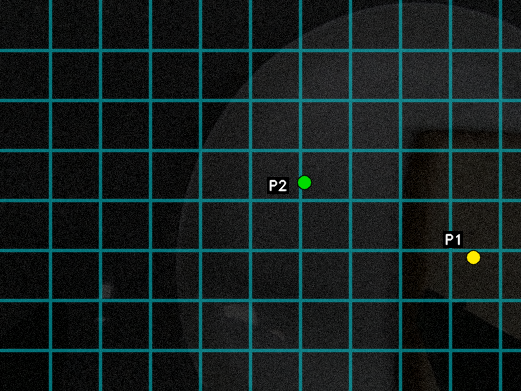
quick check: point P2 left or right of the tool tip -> Right
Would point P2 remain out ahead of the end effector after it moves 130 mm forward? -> No
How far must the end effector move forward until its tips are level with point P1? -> Around 52 mm
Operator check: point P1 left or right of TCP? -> Right
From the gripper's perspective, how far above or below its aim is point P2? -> Up: 2 mm
